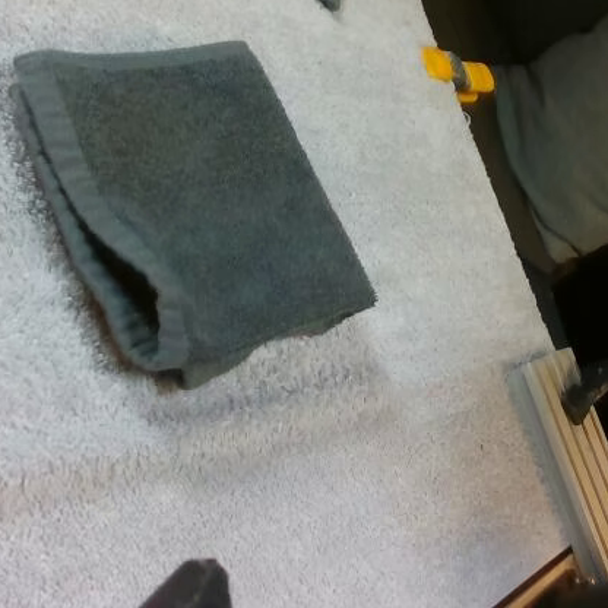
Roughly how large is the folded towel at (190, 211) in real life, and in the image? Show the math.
Actual size ≈ 14.9 cm
Edge pixels: (111, 54), (258, 347)
Size in the image = sqrt((258 - 111)^2 + (347 - 54)^2) = 328 px
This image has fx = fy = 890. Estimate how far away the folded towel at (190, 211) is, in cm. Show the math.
Distance = focal length * actual size / size in the image = 890 * 14.9 / 328 = 40.4 cm
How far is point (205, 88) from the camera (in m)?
0.448
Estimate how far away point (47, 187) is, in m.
0.359
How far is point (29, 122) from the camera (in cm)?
36.3
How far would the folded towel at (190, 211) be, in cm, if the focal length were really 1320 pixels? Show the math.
Distance = focal length * actual size / size in the image = 1320 * 14.9 / 328 = 60.0 cm
